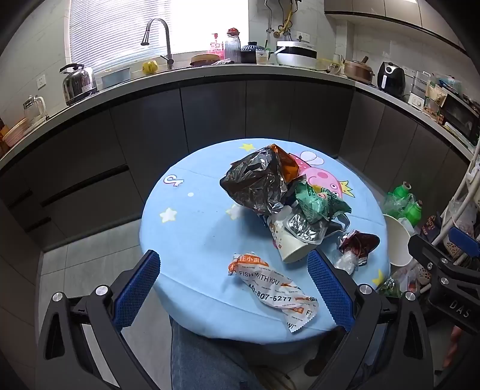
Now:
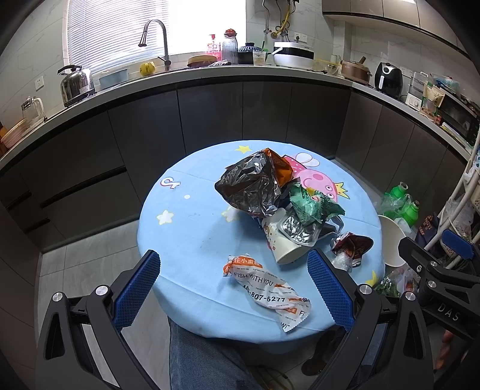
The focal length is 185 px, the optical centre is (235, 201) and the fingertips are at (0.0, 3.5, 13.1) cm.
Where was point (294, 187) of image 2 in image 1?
[300, 184]
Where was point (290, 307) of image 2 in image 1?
[297, 306]
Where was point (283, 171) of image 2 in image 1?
[289, 168]
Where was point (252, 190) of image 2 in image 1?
[258, 187]
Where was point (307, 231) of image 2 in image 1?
[314, 229]
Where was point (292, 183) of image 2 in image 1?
[297, 181]
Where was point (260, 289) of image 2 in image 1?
[266, 288]
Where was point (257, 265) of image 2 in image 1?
[263, 264]
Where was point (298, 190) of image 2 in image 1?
[304, 187]
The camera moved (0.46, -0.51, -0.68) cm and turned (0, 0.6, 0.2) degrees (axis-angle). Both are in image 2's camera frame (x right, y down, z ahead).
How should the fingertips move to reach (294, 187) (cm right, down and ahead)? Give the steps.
In image 1: (300, 184)
Lens distortion: small
Corrected for the turn = (300, 184) rotated by (0, -0.6, -0.2) degrees = (298, 184)
Shift in x = 298 − 294 = 4 px, too small to triangulate
Depth ≈ 30.6 cm
Right of the camera ≈ 10.1 cm
Down from the camera ≈ -2.5 cm
Offset = (right, down, depth) − fingertips = (10.1, -2.5, 30.6) − (0.0, 3.5, 13.1) = (10.1, -6.0, 17.5) cm
Is that point where the fingertips would close? no
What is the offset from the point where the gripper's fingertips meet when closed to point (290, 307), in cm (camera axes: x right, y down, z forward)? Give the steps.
In image 1: (297, 306)
Lens distortion: too large to triangulate
Depth ≈ 21.3 cm
Right of the camera ≈ 7.5 cm
Down from the camera ≈ 14.4 cm
Offset = (right, down, depth) − fingertips = (7.5, 14.4, 21.3) − (0.0, 3.5, 13.1) = (7.5, 10.9, 8.2) cm
Is that point where the fingertips would close? no
